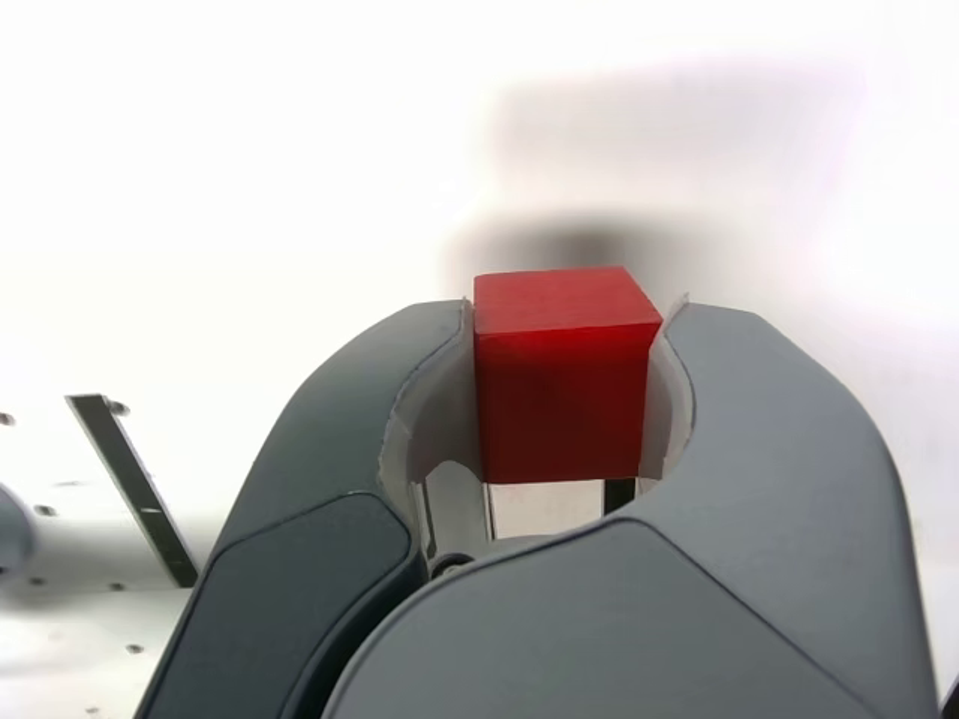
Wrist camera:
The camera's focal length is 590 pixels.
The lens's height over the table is 23.8 cm.
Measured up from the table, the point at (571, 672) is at 20.9 cm.
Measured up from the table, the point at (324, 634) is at 20.1 cm.
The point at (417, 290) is 0.0 cm above the table.
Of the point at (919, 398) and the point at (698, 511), the point at (698, 511) is higher.
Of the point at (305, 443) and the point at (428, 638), the point at (305, 443) is lower.
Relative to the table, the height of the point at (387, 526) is 18.8 cm.
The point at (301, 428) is 17.0 cm above the table.
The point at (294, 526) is 18.7 cm above the table.
